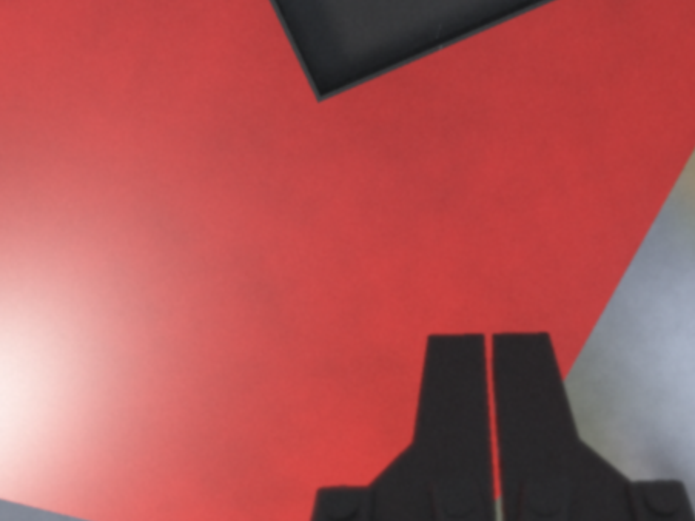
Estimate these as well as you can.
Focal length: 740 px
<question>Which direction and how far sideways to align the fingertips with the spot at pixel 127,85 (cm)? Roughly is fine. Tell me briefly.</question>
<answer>It's 14 centimeters to the left.</answer>
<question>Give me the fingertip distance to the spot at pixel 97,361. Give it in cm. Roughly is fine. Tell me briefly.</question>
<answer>About 29 centimeters.</answer>
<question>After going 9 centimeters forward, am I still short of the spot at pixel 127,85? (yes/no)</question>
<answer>Yes</answer>
